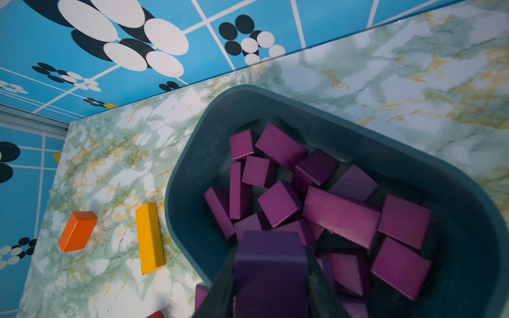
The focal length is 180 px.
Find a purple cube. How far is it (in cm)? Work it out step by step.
Location: (400, 266)
Opposite edges: (390, 285), (412, 250)
Size in pixels = √((412 − 390)² + (285 − 250)²) = 41 px
True size ≈ 2.9 cm
Depth = focal length × true size ÷ size in pixels = 180 × 2.9 ÷ 41 = 12.7 cm
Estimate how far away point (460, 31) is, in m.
0.180
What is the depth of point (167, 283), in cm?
24.3
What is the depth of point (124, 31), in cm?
24.3
